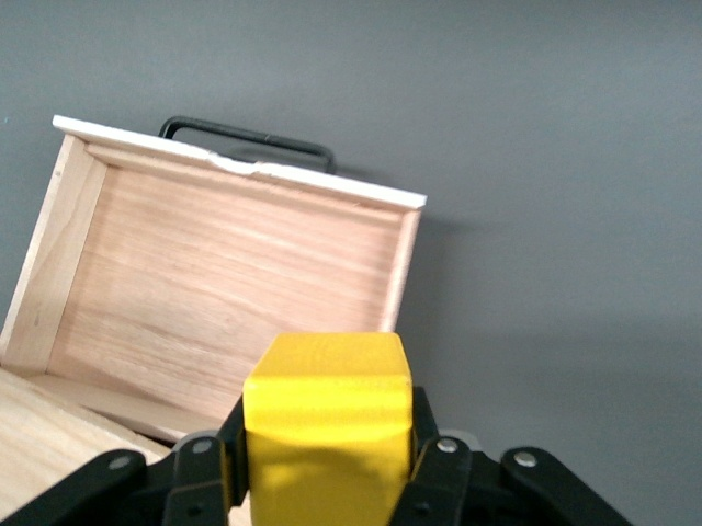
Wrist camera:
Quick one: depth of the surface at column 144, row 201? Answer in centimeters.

42.5 centimeters

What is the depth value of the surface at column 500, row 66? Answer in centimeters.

41.1 centimeters

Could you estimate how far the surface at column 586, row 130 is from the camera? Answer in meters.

0.409 meters

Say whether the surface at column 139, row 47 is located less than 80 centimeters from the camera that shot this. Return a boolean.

True

